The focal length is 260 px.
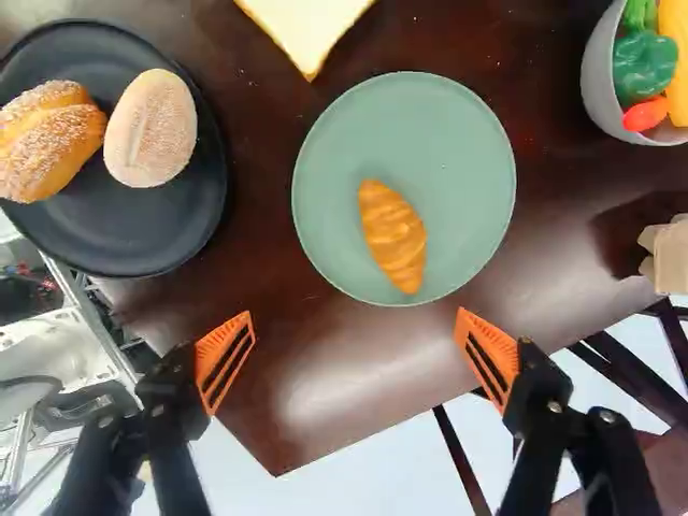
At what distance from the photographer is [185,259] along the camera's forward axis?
11.52 inches

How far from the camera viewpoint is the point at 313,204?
294 millimetres

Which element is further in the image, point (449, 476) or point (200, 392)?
point (449, 476)

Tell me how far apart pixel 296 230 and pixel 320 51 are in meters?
0.181

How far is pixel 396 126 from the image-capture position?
0.911 ft

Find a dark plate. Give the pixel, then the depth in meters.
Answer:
(140, 241), 0.297 meters

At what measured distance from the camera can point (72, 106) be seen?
21.8 cm

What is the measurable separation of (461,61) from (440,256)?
213mm

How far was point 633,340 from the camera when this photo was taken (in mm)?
1312

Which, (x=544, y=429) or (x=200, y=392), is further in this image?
(x=200, y=392)

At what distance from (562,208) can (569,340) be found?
8.07 inches

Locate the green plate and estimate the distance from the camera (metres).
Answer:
(462, 161), 0.291 metres

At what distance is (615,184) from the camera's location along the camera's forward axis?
1.046 feet

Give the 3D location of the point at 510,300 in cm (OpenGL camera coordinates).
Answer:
(22.0, -4.7, -35.9)

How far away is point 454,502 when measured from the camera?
1552 mm

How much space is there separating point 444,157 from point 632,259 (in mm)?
320

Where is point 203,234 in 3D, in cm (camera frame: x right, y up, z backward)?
(-17.0, 3.7, -29.0)

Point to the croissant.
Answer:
(392, 235)

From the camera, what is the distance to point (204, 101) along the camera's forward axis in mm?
254

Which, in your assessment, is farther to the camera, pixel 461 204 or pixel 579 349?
pixel 579 349
